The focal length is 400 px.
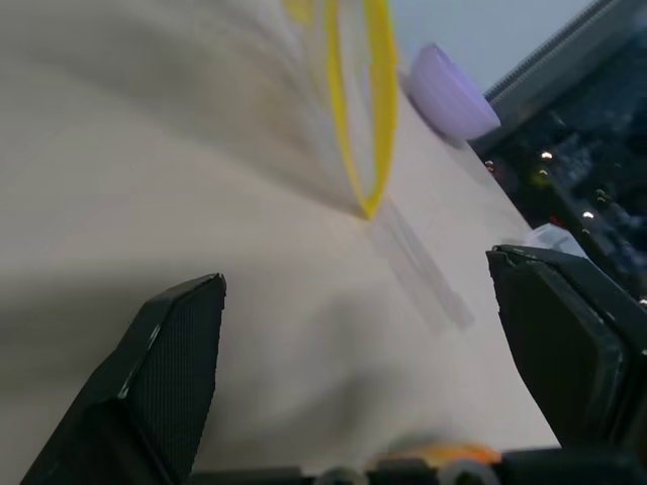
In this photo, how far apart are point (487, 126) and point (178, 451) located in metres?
0.454

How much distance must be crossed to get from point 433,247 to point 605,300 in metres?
0.195

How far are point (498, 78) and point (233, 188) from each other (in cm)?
67.5

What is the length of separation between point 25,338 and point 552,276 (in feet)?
0.343

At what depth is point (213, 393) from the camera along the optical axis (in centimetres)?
10.2

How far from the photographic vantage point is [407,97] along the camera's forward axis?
44.9 centimetres

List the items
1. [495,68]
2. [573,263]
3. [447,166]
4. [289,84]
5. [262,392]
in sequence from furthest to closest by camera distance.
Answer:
[495,68] → [447,166] → [289,84] → [262,392] → [573,263]

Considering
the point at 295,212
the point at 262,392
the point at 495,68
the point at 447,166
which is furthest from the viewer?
the point at 495,68

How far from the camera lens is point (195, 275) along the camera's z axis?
0.388 feet

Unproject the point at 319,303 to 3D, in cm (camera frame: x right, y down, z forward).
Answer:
(0.0, 2.4, 15.2)

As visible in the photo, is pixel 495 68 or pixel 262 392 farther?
pixel 495 68

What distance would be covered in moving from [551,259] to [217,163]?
12.1 centimetres

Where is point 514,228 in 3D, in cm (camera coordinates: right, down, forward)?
(22.3, -1.5, 46.1)

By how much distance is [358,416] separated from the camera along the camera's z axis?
13.4cm

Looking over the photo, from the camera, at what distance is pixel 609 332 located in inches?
2.40

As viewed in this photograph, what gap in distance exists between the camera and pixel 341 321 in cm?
15.4

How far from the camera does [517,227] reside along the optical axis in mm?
477

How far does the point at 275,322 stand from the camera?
0.130 meters

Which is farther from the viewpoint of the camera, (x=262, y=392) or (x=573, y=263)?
(x=262, y=392)

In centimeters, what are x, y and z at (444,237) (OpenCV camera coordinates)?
(8.7, -0.3, 28.2)

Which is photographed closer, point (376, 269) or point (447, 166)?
point (376, 269)

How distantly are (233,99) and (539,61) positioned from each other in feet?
2.144

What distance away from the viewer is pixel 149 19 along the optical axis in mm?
176
